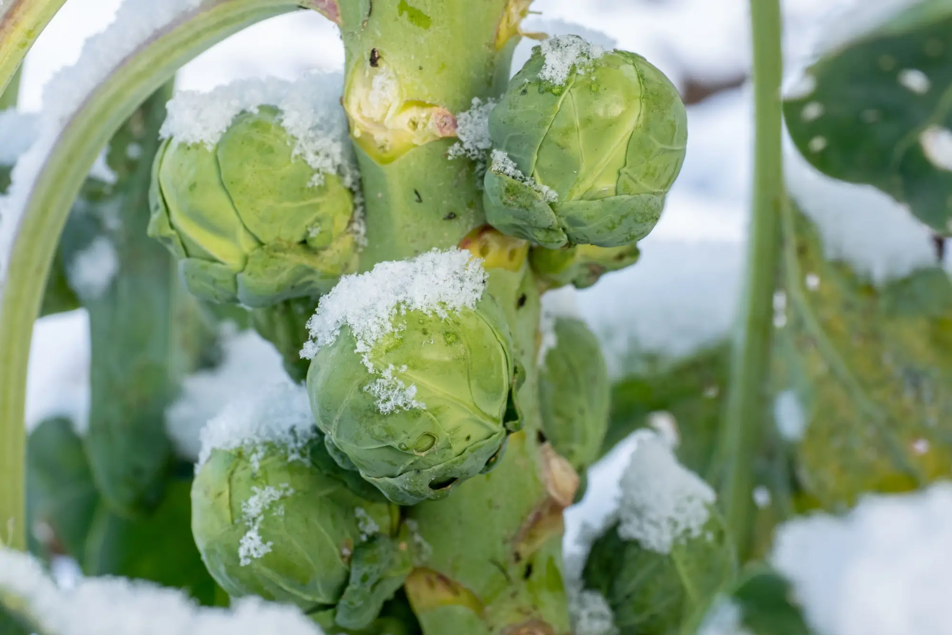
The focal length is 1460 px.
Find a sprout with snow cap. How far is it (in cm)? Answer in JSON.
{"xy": [414, 373], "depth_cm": 23.9}
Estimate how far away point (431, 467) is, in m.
0.245
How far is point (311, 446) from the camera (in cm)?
28.1
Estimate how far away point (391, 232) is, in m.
0.265
